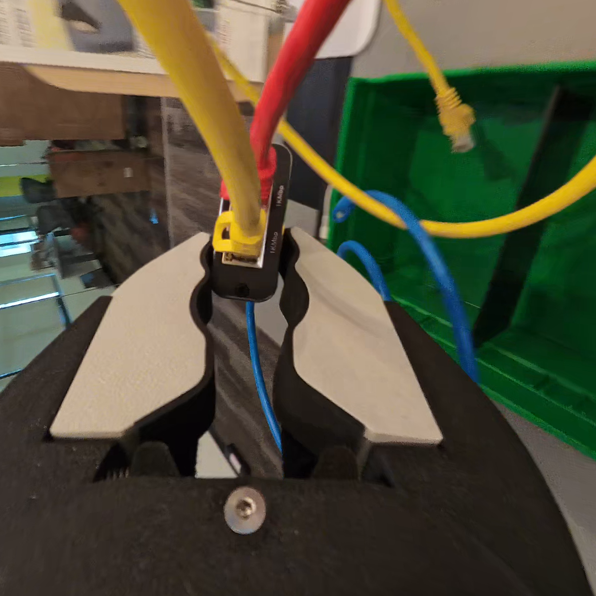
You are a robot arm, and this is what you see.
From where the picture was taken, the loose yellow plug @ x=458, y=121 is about 26.2 cm away.
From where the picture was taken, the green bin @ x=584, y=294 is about 31.7 cm away.
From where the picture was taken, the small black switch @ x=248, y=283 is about 10.8 cm away.
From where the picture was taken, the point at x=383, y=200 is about 21.0 cm away.
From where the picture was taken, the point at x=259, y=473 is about 266.9 cm away.
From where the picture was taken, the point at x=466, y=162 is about 34.9 cm away.
